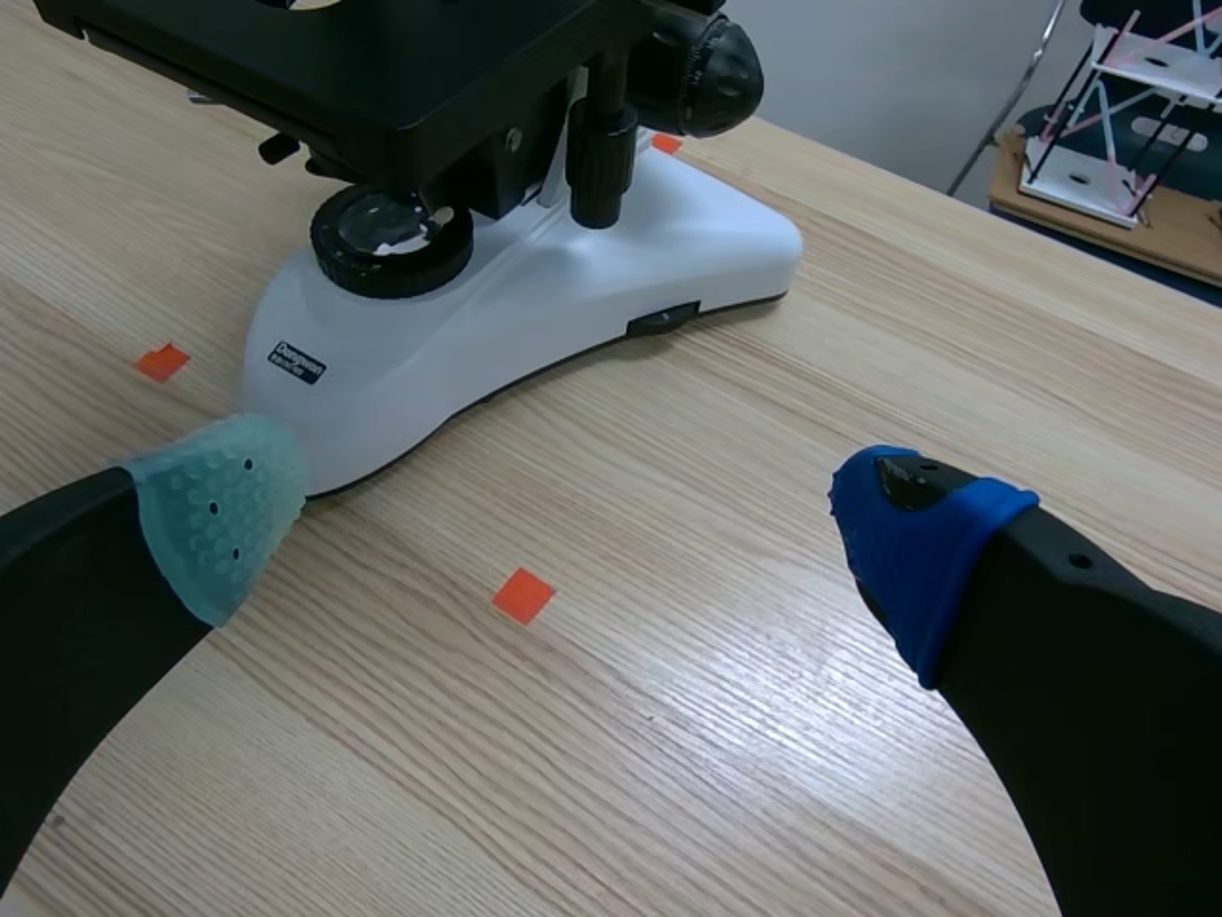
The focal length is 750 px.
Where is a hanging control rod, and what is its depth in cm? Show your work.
Pixel: (608, 144)
Edges: (567, 137), (633, 141)
Size in the image = sqrt((633 - 567)^2 + (141 - 137)^2) = 66 px
Real size ≈ 2.5 cm
Distance = focal length * real size / size in the image = 750 * 2.5 / 66 = 28.4 cm
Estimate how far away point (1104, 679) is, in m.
0.071
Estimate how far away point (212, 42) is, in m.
0.188
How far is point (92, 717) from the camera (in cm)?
8.6
